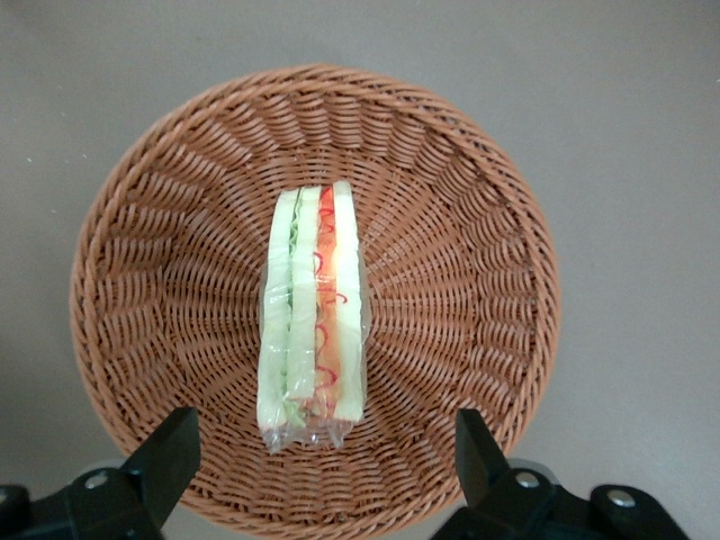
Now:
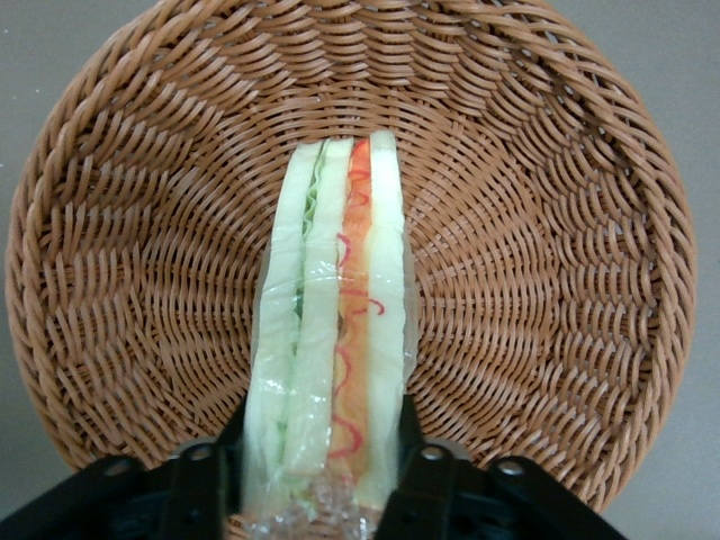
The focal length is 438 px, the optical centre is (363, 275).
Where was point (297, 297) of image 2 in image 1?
[288, 294]
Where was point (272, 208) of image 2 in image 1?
[264, 237]
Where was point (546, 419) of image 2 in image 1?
[473, 388]
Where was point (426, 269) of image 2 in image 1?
[378, 278]
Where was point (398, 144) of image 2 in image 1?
[353, 189]
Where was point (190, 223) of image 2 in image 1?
[201, 250]
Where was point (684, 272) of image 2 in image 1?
[550, 272]
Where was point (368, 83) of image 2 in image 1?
[331, 147]
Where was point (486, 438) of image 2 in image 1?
[431, 408]
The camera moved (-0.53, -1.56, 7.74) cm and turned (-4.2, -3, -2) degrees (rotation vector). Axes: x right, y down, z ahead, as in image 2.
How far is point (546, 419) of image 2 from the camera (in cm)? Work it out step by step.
In image 1: (473, 388)
Lens distortion: small
With the camera's turn undone = (473, 388) rotated by (4.2, 3, 2) degrees = (492, 360)
Disparity in y = 360 - 419 = -59 px
Pixels from centre = 360 - 275 = 85 px
Depth = (focal length × move down - pixels from centre × move ahead) / disparity = (438 × (-1.56) - 85 × 7.74) / (-59) = (-683.28 - 657.9) / (-59) = -1341.18 / (-59) = 22.7 cm
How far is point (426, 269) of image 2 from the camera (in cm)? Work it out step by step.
In image 1: (378, 278)
Lens distortion: small
With the camera's turn undone = (378, 278) rotated by (4.2, 3, 2) degrees = (402, 247)
Disparity in x = 402 - 426 = -24 px
Pixels from centre = 402 - 363 = 39 px
Depth = (focal length × move right - pixels from centre × move ahead) / disparity = (438 × (-0.53) - 39 × 7.74) / (-24) = (-232.14 - 301.86) / (-24) = -534 / (-24) = 22.2 cm
